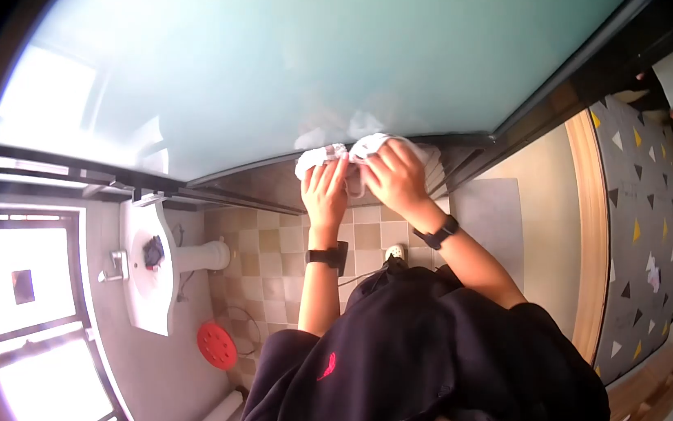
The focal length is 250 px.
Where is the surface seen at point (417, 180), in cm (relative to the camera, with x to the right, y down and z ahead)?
(12.1, -4.7, 36.6)

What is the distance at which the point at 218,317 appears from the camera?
4.904 feet

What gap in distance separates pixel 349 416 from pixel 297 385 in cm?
7.1

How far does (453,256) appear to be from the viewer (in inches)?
13.94

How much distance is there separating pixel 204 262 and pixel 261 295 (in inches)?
16.05

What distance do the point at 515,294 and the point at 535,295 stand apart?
1.286 metres

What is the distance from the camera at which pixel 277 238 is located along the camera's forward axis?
1.461m

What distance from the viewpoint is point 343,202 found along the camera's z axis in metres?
0.438

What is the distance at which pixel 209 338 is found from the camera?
3.960ft

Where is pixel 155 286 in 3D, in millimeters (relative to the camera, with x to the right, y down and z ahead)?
(-861, 320, 916)

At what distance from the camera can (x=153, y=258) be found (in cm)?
87.7

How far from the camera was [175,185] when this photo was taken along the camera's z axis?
1.542 ft

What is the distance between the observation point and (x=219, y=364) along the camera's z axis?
1191mm

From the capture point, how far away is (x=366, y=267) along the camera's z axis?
1.312 metres

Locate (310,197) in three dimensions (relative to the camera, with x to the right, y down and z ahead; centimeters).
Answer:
(-4.4, -2.3, 42.7)
